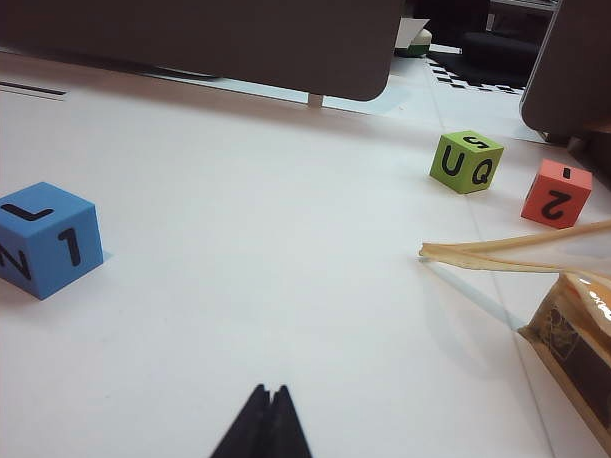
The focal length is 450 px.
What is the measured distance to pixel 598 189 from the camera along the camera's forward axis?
0.575 m

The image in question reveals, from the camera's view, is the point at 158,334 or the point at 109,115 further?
the point at 109,115

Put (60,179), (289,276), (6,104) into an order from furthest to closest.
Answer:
1. (6,104)
2. (60,179)
3. (289,276)

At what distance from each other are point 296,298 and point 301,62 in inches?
17.53

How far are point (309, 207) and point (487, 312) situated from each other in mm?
188

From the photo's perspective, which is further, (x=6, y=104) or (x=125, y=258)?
(x=6, y=104)

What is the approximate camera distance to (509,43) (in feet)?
3.389

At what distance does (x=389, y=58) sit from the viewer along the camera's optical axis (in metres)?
0.648

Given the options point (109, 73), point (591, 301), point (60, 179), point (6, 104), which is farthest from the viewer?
point (109, 73)

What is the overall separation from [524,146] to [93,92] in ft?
2.034

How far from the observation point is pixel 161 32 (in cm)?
67.1

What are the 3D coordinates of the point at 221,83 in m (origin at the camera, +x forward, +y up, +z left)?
(0.738, 0.235, 0.135)

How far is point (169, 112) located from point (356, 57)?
0.273m

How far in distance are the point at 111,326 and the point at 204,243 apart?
106 mm

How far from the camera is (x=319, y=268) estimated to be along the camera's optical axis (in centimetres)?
36.6

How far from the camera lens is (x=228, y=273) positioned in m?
0.347

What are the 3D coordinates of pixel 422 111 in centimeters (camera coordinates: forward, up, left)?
(75.3, 19.6, -19.5)

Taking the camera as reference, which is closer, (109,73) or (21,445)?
(21,445)

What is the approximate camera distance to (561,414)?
0.899 feet

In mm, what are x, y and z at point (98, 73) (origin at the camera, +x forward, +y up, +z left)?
(702, 236, 314)

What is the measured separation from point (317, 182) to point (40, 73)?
1.533 ft

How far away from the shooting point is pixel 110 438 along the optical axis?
0.754 ft

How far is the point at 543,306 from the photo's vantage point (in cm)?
31.4
